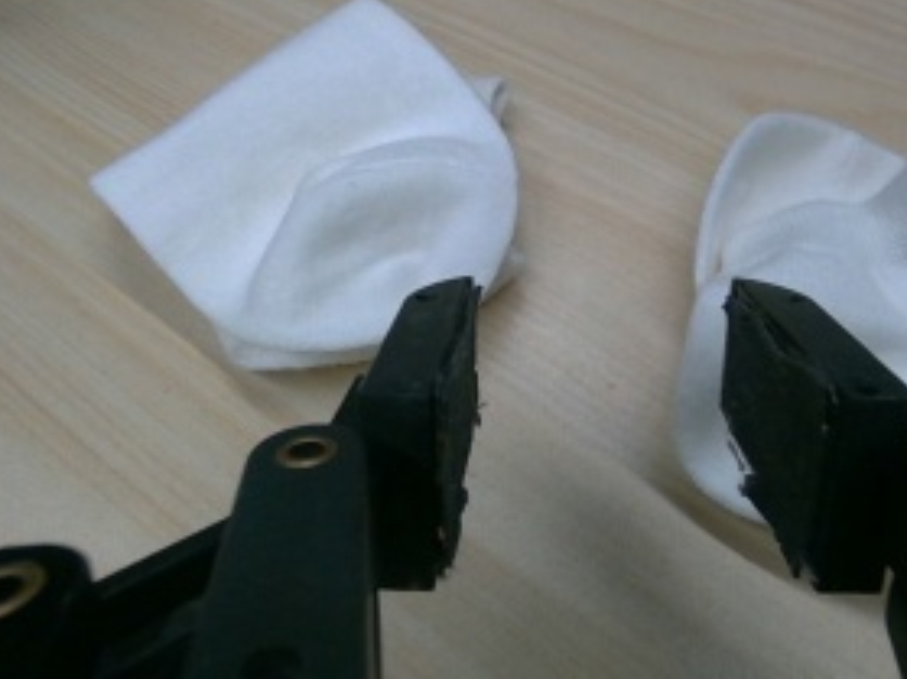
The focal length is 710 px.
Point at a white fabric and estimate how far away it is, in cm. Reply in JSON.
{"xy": [316, 199], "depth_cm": 14.8}
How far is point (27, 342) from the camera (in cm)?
15.2
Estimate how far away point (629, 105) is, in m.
0.192
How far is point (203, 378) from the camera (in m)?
0.148
